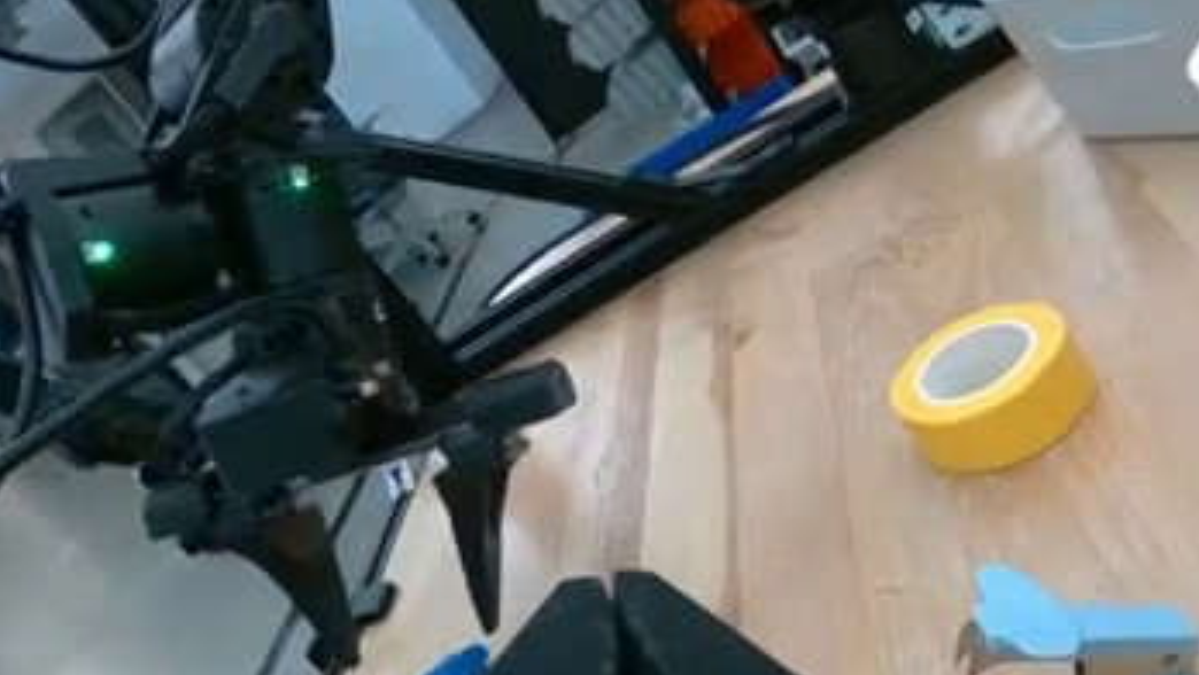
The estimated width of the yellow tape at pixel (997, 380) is 2 inches.
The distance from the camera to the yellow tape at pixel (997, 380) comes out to 15 inches.
